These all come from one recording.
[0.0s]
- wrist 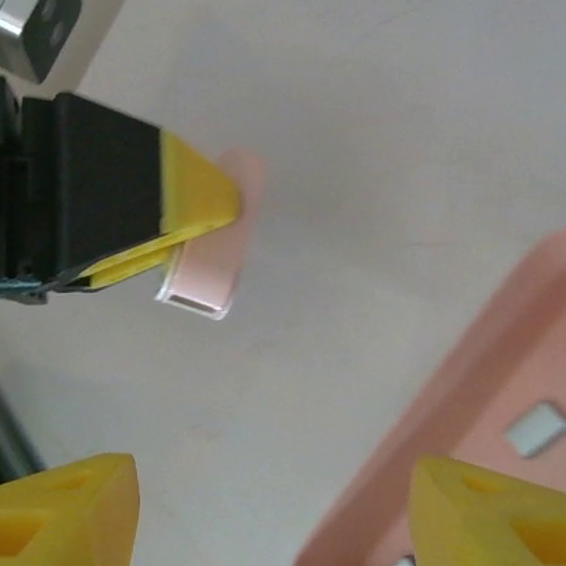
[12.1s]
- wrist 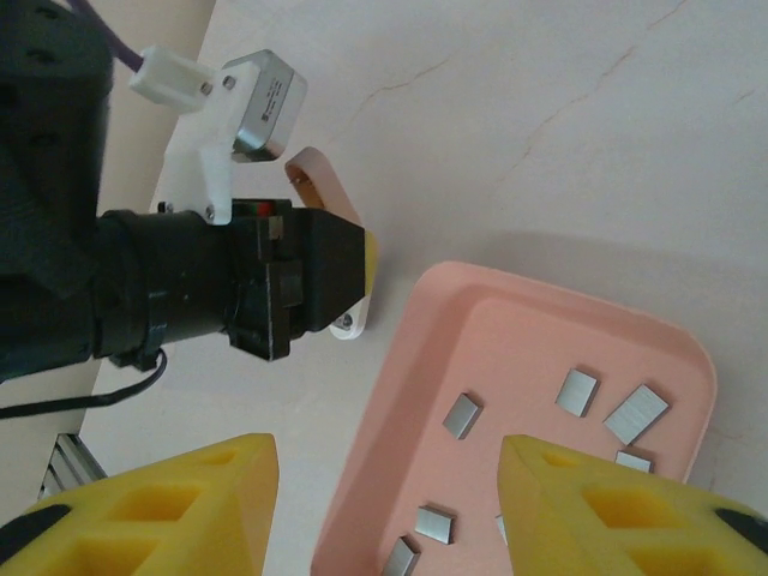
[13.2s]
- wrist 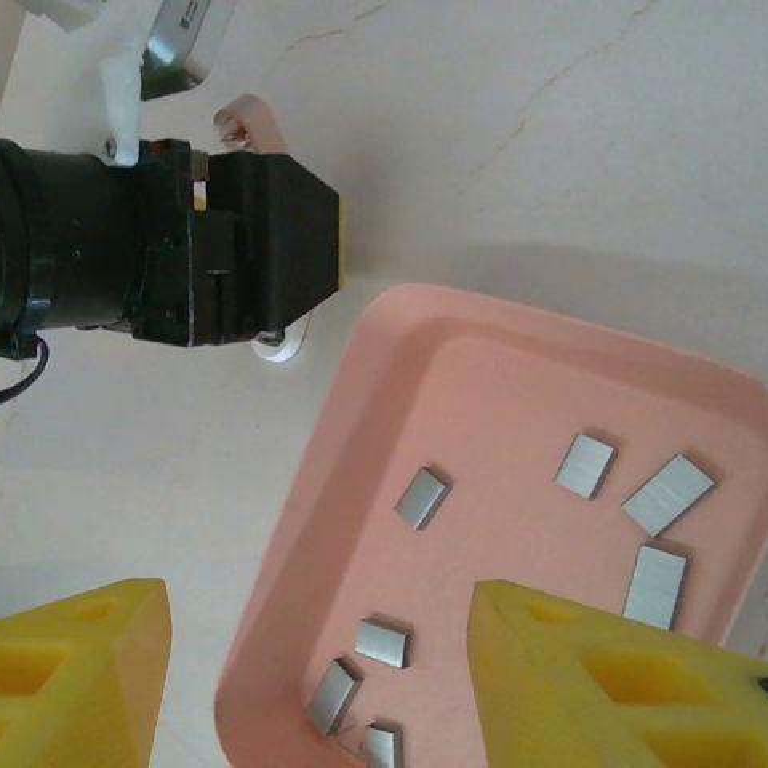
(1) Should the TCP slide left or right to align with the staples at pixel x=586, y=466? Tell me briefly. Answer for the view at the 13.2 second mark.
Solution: Right for the staples at pixel x=586, y=466.
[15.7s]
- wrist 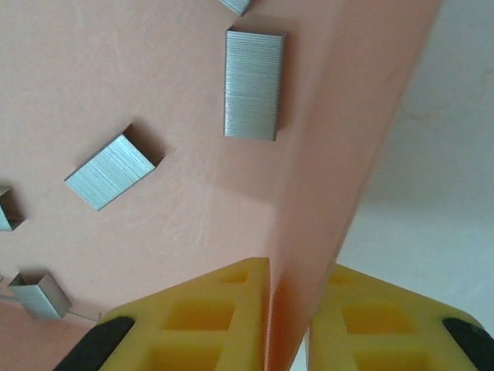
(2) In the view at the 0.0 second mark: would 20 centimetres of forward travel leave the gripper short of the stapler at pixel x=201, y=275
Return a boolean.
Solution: false
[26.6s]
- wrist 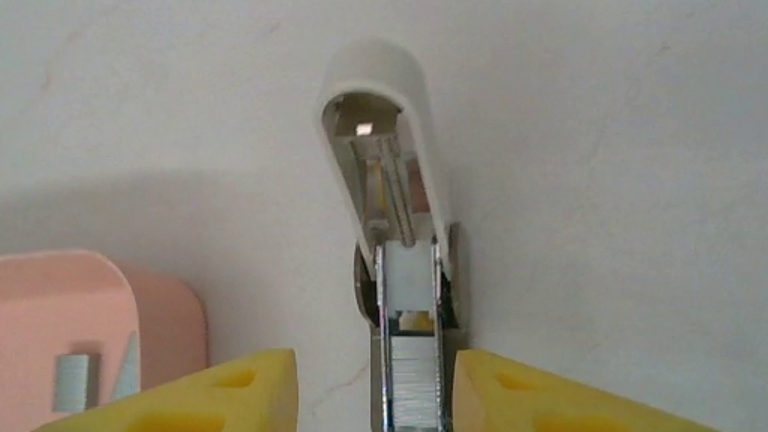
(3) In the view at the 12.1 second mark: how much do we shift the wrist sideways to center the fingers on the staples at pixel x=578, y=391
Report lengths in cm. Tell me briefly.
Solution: Looks like 8.3 centimetres to the right.
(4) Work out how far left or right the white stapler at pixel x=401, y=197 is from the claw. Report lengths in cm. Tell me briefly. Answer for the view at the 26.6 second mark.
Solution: 0.6 centimetres to the right, roughly.
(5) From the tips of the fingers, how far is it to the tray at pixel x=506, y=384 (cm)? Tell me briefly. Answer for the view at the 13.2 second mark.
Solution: Around 15.0 centimetres, I'd say.
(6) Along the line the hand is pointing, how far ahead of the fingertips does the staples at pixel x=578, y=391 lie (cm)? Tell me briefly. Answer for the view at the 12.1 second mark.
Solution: Looks like 9.4 centimetres.
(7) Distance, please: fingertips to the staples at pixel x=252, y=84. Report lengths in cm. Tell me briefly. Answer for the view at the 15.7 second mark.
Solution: Around 4.6 centimetres, I'd say.
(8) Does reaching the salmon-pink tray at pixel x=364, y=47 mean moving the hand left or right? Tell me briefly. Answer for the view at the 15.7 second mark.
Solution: Right for the salmon-pink tray at pixel x=364, y=47.
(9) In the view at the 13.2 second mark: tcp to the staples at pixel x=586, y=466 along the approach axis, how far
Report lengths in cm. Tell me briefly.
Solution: Roughly 9.7 centimetres.
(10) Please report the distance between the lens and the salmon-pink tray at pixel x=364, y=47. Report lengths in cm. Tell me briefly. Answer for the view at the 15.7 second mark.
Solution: Around 6.6 centimetres.
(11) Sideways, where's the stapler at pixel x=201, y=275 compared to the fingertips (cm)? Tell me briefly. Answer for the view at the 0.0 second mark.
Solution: Best guess: 2.6 centimetres to the left.
